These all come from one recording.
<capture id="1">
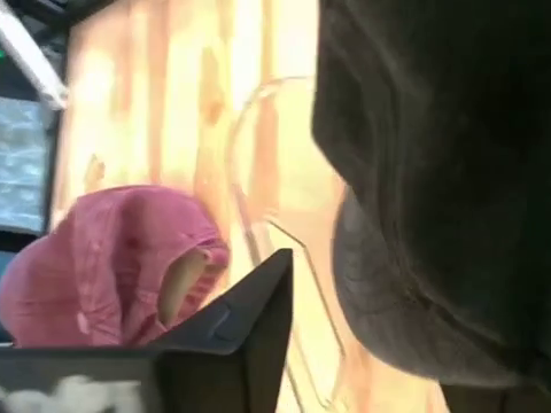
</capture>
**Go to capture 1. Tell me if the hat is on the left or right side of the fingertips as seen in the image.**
left

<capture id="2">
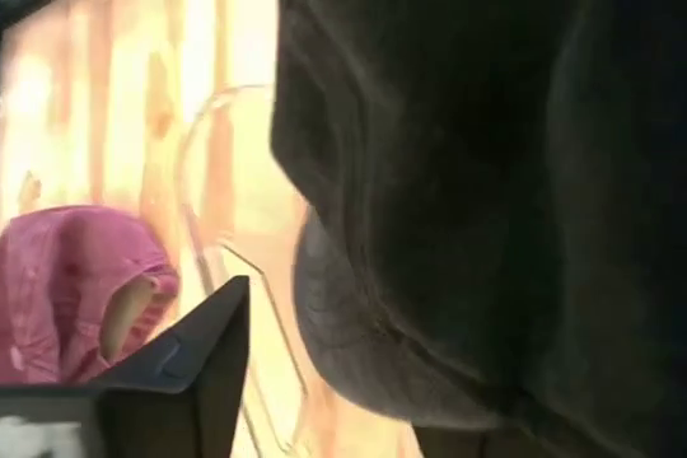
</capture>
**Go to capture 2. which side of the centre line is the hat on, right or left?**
left

